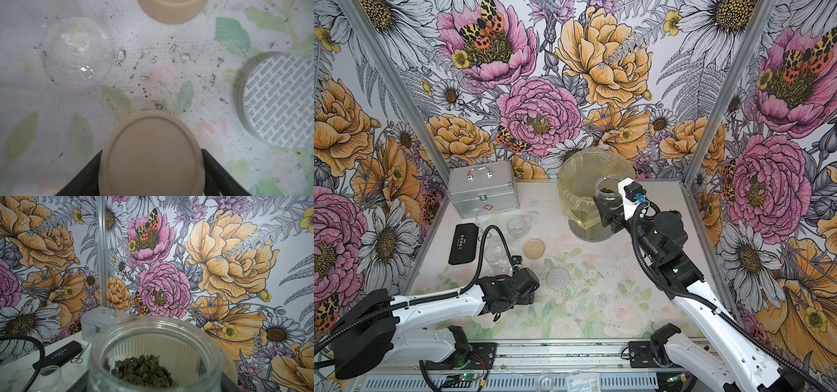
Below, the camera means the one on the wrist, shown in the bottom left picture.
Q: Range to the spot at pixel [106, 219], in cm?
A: 72.7
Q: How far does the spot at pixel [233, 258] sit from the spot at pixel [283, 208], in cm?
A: 17.4
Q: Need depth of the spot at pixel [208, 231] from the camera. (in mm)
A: 465
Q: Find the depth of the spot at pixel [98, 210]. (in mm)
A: 687
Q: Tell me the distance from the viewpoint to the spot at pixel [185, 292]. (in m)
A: 0.567
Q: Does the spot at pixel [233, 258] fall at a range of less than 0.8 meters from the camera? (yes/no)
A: Yes
